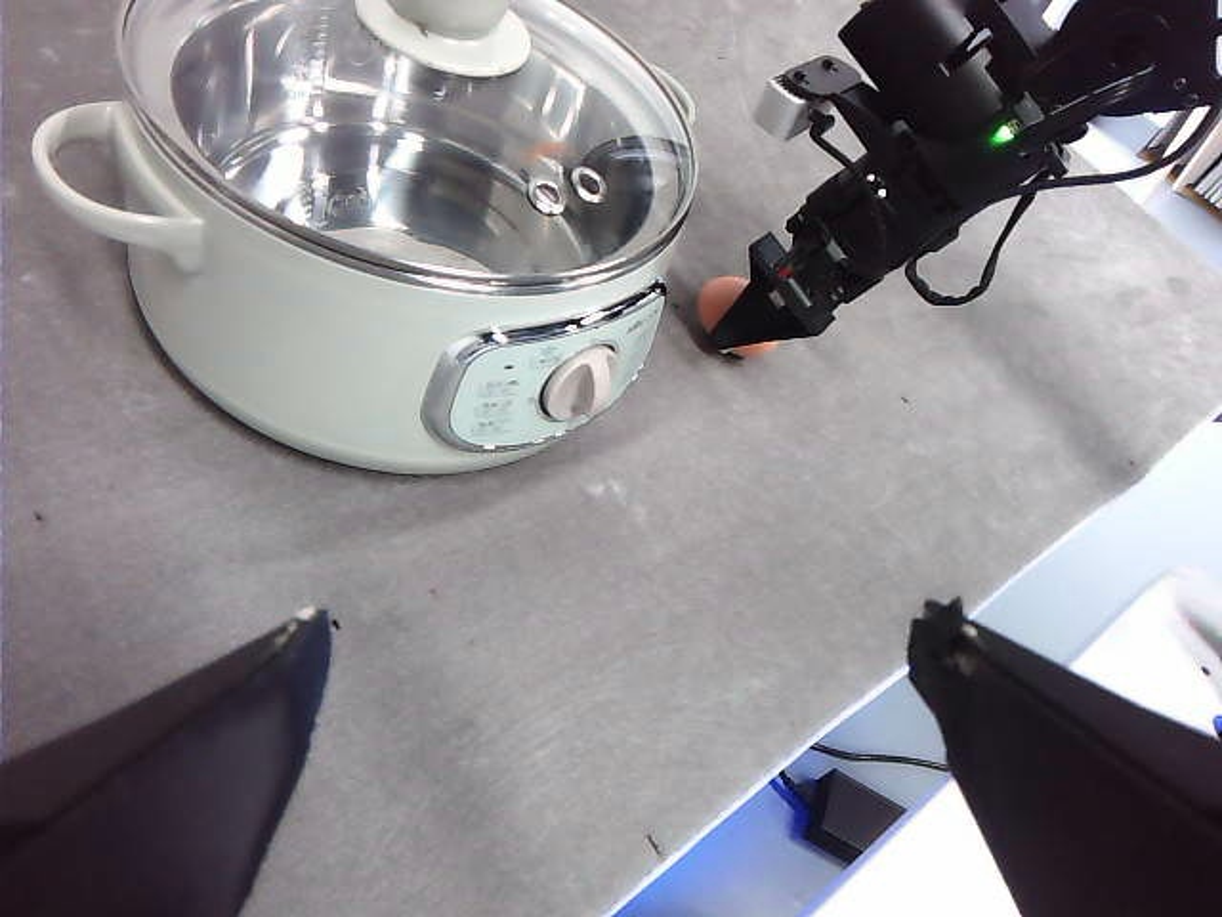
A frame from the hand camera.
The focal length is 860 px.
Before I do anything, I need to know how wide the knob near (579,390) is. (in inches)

That'd be about 1.3 inches.

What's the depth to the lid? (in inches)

It's about 18.6 inches away.

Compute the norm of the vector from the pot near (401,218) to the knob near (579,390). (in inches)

About 7.6 inches.

